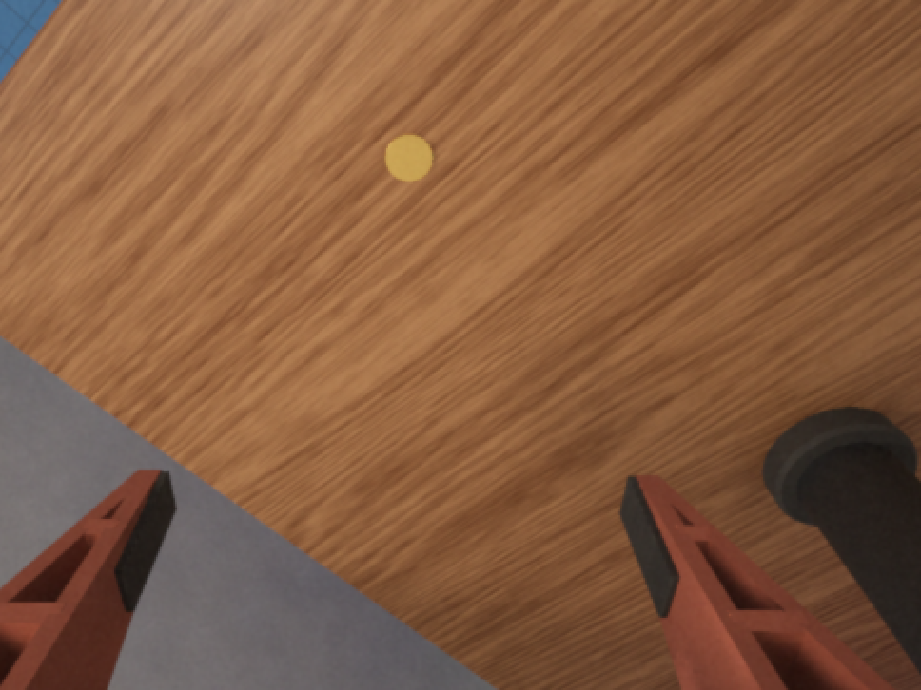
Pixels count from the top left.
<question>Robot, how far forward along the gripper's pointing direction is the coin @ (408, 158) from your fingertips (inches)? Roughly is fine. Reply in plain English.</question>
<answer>The gripper's remaining advance to be level with the coin @ (408, 158) is 10 in.</answer>
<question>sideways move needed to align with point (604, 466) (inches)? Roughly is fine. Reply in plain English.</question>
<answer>The lateral move that lines the hand up with point (604, 466) is 5 in to the right.</answer>
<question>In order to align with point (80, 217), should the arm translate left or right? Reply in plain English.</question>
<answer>Point (80, 217) lies to the gripper's left.</answer>
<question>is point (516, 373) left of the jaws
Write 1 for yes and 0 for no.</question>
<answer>0</answer>
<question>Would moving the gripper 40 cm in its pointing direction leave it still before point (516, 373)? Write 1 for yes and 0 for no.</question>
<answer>0</answer>
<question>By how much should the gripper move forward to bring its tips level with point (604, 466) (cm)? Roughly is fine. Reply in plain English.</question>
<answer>Only counting the approach direction, point (604, 466) is forward of the fingertip plane by 24 cm.</answer>
